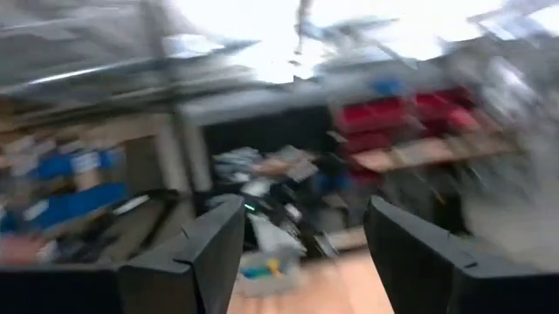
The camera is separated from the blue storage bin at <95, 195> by 3.711 meters.
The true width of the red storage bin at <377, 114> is 0.467 meters.
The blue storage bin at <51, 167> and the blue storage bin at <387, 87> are 4.775 meters apart.
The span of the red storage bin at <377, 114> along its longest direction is 1.047 meters.
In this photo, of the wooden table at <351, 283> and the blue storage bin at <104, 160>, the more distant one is the blue storage bin.
